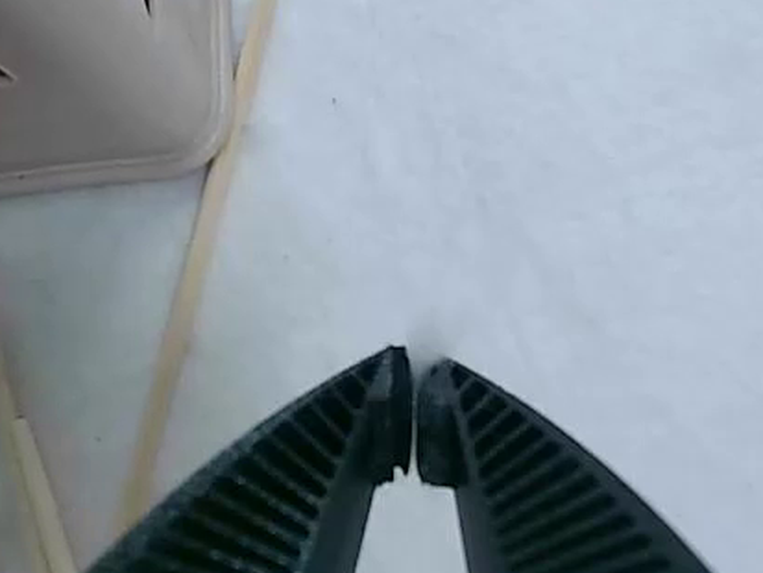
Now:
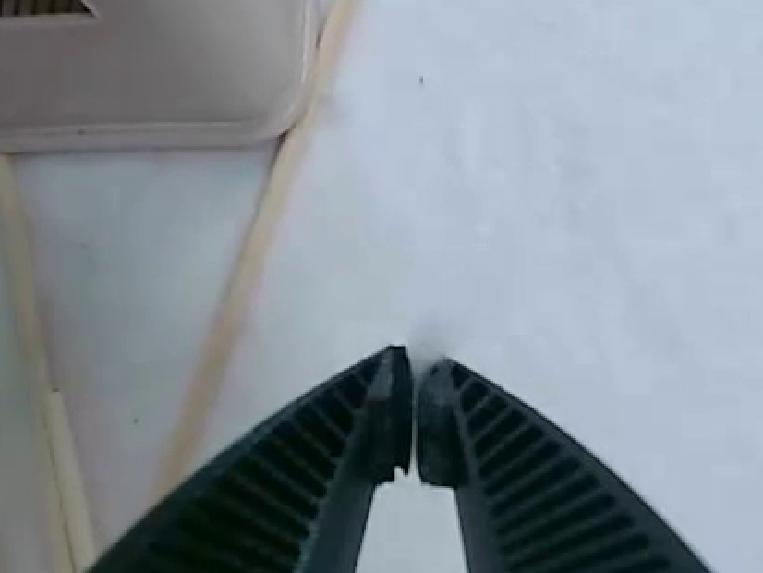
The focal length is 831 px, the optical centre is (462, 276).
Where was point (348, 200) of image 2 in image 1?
[276, 218]
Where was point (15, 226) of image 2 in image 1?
out of view
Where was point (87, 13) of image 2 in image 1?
[4, 76]
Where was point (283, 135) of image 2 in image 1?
[209, 164]
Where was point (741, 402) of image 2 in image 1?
[649, 371]
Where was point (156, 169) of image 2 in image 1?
[96, 204]
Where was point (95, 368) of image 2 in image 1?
[55, 395]
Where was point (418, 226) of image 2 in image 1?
[343, 236]
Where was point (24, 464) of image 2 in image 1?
out of view
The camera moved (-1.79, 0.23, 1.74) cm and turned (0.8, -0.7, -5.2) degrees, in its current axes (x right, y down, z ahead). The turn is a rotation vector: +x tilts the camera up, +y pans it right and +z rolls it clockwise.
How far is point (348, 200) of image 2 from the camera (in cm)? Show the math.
Match in image 1: (276, 218)
Lens distortion: small
Corrected for the turn = (276, 218) rotated by (-0.8, 0.7, 5.2) degrees = (292, 214)
Disparity in x = 292 - 348 = -56 px
Pixels from centre = 292 - 462 = -170 px
Depth = (focal length * move right - pixels from centre * move ahead) / disparity = (831 * (-1.79) - (-170) * 1.74) / (-56) = (-1487.49 - (-295.8)) / (-56) = -1191.69 / (-56) = 21.3 cm
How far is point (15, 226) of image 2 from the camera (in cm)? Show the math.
Match in image 1: out of view, so can't triangulate
Depth by eye ≈ 21.8 cm
